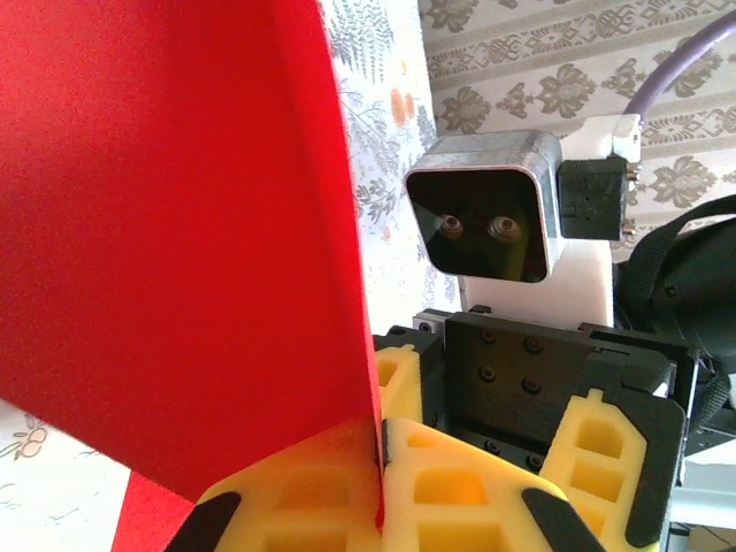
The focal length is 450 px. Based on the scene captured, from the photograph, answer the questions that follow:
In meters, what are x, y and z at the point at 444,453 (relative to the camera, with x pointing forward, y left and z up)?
(0.073, -0.012, -0.029)

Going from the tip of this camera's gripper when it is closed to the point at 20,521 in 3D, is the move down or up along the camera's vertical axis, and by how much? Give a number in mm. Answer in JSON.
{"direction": "down", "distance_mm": 41}

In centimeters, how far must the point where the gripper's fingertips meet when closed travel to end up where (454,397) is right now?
8.6

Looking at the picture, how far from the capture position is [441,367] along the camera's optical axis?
0.167 meters

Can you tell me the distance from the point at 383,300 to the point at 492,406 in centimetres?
23.8

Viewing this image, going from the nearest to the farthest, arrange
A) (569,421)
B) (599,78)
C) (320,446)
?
(320,446) < (569,421) < (599,78)

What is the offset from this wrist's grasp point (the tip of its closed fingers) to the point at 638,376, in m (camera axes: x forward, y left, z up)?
(0.025, -0.070, 0.008)

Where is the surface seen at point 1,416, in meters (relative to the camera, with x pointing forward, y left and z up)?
(0.133, 0.111, -0.042)

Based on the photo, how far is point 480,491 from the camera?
6.7 centimetres

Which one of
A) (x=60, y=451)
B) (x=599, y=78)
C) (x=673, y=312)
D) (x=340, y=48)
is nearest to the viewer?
(x=60, y=451)

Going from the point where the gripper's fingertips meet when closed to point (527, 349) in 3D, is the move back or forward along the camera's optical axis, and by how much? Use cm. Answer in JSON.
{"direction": "forward", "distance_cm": 5.5}

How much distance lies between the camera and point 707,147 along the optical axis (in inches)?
22.16

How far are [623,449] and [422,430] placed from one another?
56 mm

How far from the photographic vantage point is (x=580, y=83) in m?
0.585

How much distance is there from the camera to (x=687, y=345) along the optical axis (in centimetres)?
13.5

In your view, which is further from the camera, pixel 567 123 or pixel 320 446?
pixel 567 123

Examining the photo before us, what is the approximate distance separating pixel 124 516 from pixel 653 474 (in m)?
0.175

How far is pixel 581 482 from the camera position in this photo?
0.341ft

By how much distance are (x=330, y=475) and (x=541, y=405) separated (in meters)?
0.106

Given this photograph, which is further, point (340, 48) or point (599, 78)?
point (599, 78)

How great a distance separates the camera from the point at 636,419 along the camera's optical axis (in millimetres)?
109

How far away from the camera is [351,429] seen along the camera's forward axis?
0.273 ft

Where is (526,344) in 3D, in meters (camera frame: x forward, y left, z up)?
(0.149, -0.051, -0.023)

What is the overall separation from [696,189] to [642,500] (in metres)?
0.634

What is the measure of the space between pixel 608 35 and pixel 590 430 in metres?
0.610

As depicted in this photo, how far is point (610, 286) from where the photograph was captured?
0.487 ft

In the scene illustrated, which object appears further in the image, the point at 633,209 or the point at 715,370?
the point at 633,209
